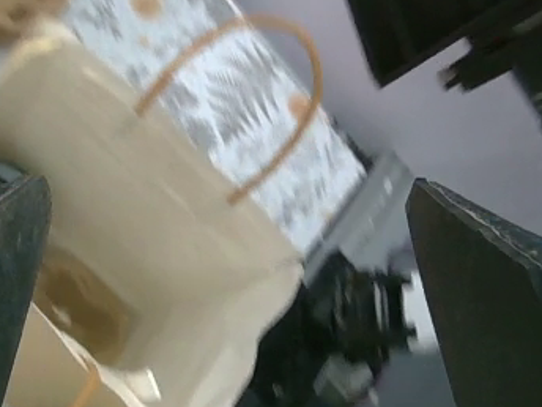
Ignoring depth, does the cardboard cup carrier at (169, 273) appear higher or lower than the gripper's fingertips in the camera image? Lower
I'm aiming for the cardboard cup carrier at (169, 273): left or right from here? Left
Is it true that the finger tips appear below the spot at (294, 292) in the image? No
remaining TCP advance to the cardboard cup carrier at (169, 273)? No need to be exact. Approx. 0.12 metres
